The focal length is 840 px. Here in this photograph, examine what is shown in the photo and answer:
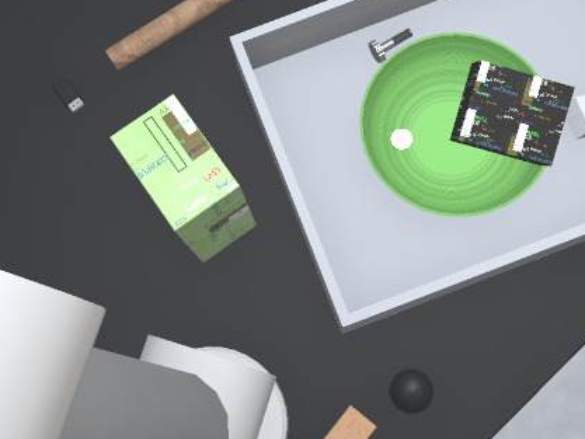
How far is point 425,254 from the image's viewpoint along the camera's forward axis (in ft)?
2.727

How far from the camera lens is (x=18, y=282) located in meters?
0.267

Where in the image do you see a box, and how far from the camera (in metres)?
(185, 178), 0.699 metres

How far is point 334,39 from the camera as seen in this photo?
88.5 cm

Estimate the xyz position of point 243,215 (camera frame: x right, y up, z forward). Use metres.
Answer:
(-0.046, 0.004, 0.782)

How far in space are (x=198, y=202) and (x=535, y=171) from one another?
1.078 feet

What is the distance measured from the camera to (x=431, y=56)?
846mm

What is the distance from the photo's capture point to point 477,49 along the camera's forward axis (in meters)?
0.837

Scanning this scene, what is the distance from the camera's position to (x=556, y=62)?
868 mm

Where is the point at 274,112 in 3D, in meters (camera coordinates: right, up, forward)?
(-0.019, 0.111, 0.871)

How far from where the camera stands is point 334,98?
87.1 cm

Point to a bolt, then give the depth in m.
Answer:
(387, 45), 0.864 m

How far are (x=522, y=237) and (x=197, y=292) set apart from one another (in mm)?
327

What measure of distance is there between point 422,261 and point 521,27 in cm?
27.0

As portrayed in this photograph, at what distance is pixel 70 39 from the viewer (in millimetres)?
903
